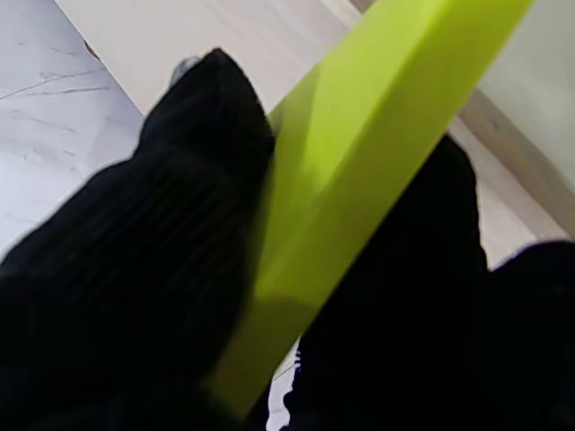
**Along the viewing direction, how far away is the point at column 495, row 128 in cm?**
13.6

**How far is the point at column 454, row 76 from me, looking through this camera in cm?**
6.7

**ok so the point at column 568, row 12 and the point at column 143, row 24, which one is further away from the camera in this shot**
point at column 143, row 24

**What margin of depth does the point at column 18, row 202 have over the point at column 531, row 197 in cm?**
43.3

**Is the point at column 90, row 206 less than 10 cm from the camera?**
Yes

